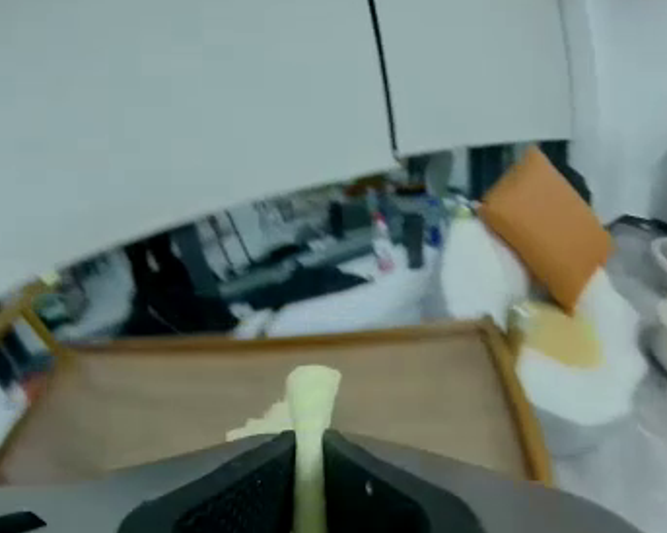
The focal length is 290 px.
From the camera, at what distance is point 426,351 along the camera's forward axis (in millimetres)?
261

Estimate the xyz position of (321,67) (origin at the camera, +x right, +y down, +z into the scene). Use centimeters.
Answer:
(-3.0, -67.7, 90.1)

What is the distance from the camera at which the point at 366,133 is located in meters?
1.038

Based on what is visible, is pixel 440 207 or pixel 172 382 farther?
pixel 440 207

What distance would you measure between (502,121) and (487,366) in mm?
1578

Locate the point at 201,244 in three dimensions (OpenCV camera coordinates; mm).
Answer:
(-437, -79, 914)

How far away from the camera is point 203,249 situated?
923 millimetres

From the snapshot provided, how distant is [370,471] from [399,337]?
8.49 inches

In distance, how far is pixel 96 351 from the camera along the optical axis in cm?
38.7

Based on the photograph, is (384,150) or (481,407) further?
(384,150)

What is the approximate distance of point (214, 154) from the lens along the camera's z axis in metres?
0.826

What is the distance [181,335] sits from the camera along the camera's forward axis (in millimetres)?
813

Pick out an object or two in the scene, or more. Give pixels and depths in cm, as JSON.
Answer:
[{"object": "pale yellow-green folded cloth", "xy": [306, 450], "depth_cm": 9.6}]

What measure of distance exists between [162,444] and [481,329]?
32.7 cm

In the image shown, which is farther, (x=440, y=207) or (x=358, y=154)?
(x=440, y=207)

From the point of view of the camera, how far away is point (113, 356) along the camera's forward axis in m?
0.365

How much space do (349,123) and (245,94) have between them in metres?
0.368

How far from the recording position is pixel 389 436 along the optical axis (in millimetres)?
199
